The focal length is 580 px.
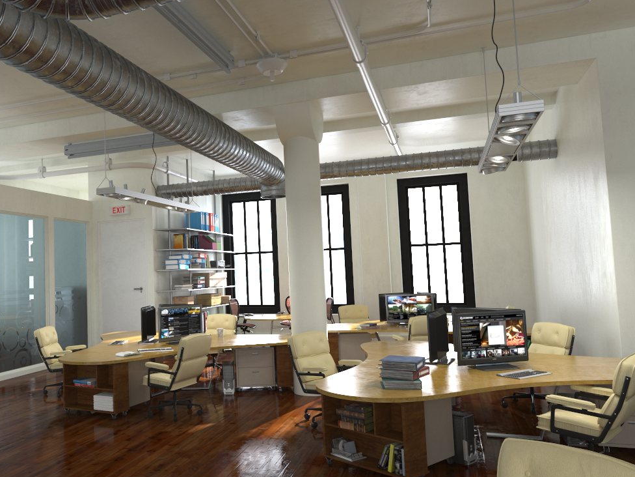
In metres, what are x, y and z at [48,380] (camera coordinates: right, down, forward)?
(-4.60, 2.48, 9.33)

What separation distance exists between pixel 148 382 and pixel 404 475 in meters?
3.44

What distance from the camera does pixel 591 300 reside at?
28.3ft

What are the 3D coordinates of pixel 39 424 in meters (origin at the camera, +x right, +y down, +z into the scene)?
(-3.33, 2.27, 6.52)

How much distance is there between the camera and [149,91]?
17.6 feet

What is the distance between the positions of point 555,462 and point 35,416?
6417mm

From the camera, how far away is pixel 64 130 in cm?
900

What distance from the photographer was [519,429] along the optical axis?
6.70m

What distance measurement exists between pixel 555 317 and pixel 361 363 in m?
6.23

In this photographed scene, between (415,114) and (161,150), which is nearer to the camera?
(415,114)

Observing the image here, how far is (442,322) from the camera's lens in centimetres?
666

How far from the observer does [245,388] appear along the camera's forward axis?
29.0 feet

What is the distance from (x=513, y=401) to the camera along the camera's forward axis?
8.06 meters

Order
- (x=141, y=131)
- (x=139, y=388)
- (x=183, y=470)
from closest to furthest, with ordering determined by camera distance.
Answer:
1. (x=183, y=470)
2. (x=139, y=388)
3. (x=141, y=131)

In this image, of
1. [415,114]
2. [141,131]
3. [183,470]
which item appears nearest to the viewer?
[183,470]

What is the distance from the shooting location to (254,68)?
756 centimetres

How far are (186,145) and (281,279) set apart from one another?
8.70 metres

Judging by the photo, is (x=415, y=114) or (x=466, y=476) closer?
(x=466, y=476)

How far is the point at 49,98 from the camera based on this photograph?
793cm

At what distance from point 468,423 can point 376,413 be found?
3.23 ft

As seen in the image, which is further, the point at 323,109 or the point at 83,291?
the point at 83,291

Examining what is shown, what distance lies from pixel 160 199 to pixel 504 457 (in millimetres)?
6939

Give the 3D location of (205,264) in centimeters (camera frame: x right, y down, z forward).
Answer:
(-267, 64, 1374)
